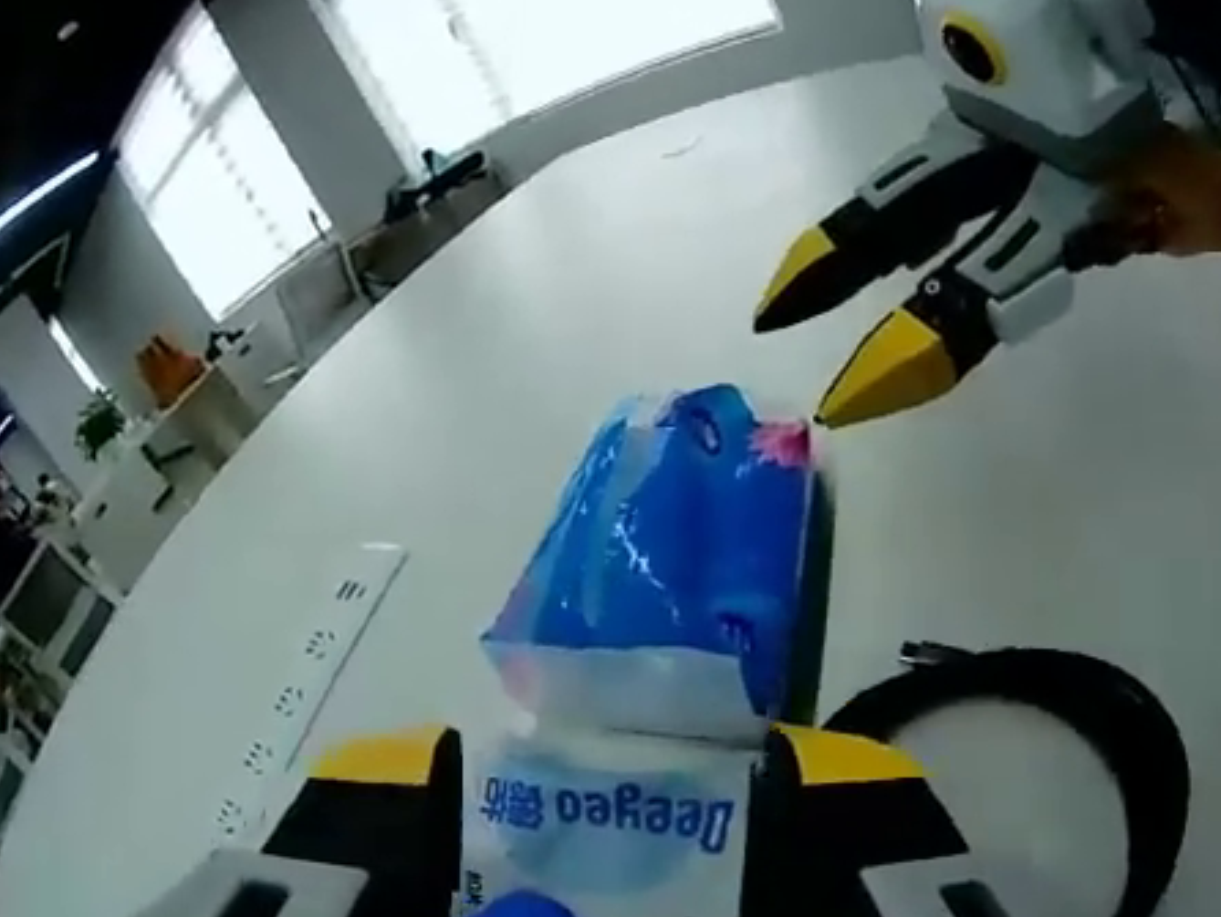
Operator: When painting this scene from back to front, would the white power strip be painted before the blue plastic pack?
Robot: Yes
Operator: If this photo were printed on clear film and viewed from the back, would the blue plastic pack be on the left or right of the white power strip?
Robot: Left
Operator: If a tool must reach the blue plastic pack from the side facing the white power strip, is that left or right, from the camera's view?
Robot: Left
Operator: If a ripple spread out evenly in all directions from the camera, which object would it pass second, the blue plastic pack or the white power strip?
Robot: The white power strip
